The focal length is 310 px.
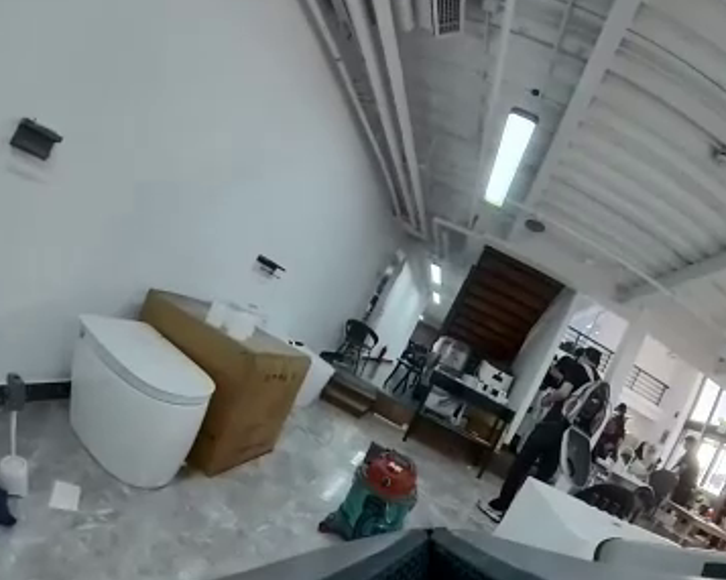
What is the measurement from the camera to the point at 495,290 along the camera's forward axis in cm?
449.8

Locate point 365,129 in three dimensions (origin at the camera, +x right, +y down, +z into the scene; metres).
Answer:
(-0.018, -1.515, 2.927)

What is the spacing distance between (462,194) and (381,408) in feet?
9.24

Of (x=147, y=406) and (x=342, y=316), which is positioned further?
(x=342, y=316)

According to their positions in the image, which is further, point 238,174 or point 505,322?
point 505,322

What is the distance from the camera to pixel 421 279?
17.643 ft

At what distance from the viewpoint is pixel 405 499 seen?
1.10 m

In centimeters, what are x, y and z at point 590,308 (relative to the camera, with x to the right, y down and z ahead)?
(318.1, 9.3, 367.0)

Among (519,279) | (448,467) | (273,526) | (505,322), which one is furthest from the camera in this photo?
(505,322)

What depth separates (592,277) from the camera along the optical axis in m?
3.28

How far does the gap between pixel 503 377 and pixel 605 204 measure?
2.72 metres

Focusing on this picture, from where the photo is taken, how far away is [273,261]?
8.403ft

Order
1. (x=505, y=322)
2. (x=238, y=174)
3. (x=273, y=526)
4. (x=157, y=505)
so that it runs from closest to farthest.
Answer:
(x=157, y=505) → (x=273, y=526) → (x=238, y=174) → (x=505, y=322)

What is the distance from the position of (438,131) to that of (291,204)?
5.097ft

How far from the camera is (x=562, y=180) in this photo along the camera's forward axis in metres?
2.44

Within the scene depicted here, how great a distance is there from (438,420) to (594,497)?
188.7 centimetres

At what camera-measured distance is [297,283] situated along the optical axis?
3.04 meters

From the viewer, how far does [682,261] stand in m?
2.08

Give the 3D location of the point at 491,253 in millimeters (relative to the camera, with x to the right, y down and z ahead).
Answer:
(1785, -584, 4233)

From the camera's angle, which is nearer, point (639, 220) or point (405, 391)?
point (639, 220)

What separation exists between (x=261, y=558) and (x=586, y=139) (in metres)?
3.12

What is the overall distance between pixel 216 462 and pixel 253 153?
176.3cm

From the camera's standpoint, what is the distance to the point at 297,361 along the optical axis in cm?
163.4
